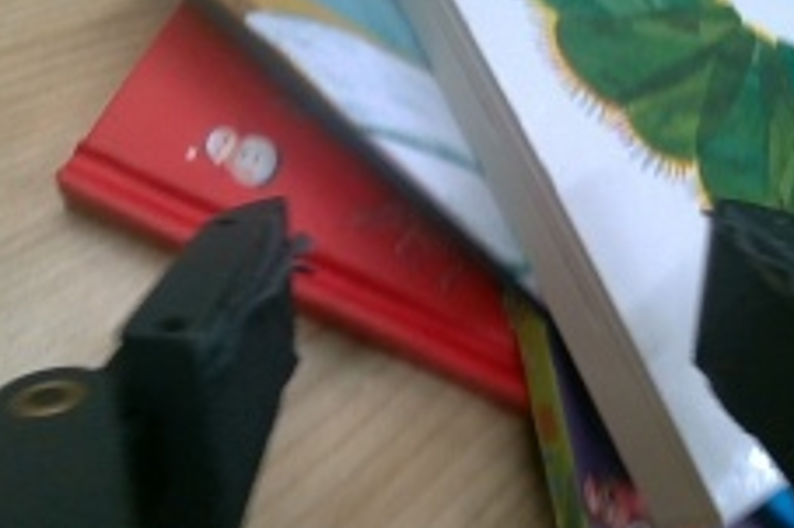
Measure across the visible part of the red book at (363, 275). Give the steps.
Actual size ≈ 9.3 cm
Edges: (115, 93), (527, 395)
Apparent size = sqrt((527 - 115)^2 + (395 - 93)^2) = 511 px
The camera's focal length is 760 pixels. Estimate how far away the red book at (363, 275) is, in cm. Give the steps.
Distance = focal length * actual size / apparent size = 760 * 9.3 / 511 = 13.8 cm
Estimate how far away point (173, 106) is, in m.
0.139
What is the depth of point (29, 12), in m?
0.149
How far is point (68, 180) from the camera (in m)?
0.129
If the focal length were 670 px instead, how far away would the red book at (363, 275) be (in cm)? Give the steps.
Distance = focal length * actual size / apparent size = 670 * 9.3 / 511 = 12.2 cm
